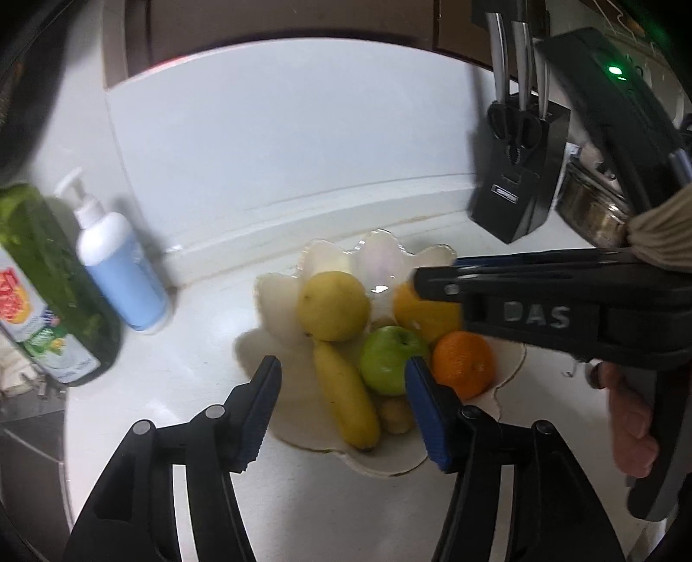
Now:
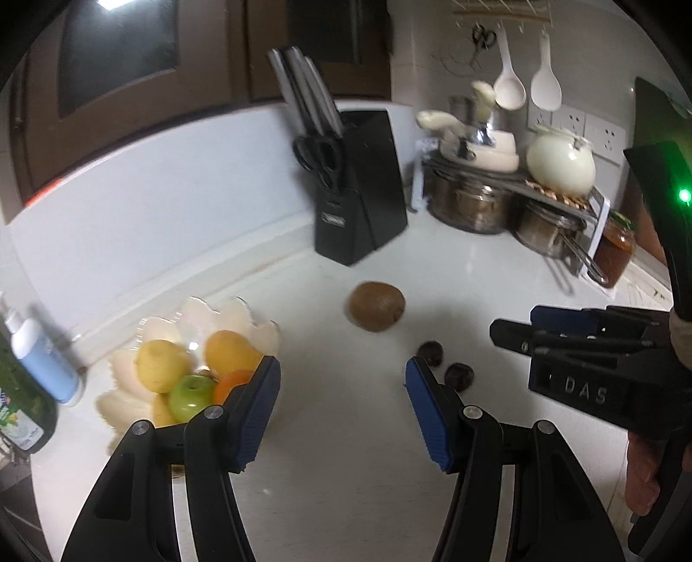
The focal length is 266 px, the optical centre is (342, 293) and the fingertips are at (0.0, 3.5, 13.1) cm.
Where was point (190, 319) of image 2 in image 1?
[374, 255]
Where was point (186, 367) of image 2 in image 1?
[366, 314]
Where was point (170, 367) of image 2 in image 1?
[353, 310]
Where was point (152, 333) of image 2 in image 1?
[320, 262]
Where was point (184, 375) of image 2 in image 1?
[367, 324]
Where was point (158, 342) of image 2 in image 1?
[343, 274]
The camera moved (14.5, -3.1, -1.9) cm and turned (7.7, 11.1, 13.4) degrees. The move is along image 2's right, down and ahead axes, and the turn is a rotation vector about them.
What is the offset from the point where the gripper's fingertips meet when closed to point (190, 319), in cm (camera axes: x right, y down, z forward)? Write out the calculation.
In image 1: (374, 255)
Lens distortion: too large to triangulate
Estimated depth ≈ 26.1 cm
Right of the camera ≈ -16.9 cm
Down from the camera ≈ 2.8 cm
From the fingertips = (right, down, depth) − fingertips = (-16.9, 2.8, 26.1) − (0.0, 3.5, 13.1) = (-16.9, -0.7, 13.0) cm
If I closed now, would that point be between the fingertips? no
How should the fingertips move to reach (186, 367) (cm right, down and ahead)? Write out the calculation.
In image 1: (366, 314)
Lens distortion: too large to triangulate
Estimated depth ≈ 22.9 cm
Right of the camera ≈ -15.8 cm
Down from the camera ≈ 7.5 cm
From the fingertips = (right, down, depth) − fingertips = (-15.8, 7.5, 22.9) − (0.0, 3.5, 13.1) = (-15.8, 4.0, 9.8) cm
If I closed now, would that point be between the fingertips? no
